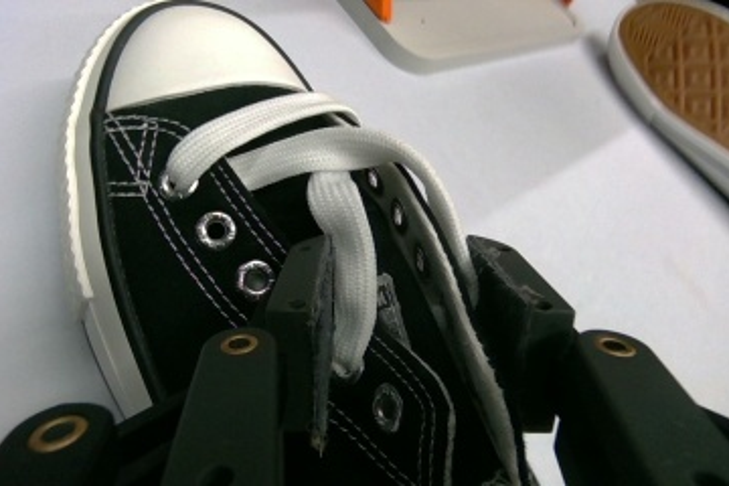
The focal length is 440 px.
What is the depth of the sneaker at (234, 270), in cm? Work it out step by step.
Real size ~ 9.2 cm
Edge pixels: (79, 312), (453, 212)
Size in pixels = sqrt((453 - 79)**2 + (312 - 212)**2) = 387 px
Depth = focal length * real size / size in pixels = 440 * 9.2 / 387 = 10.5 cm
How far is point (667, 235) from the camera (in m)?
0.278
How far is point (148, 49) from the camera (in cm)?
12.5
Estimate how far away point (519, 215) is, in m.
0.225
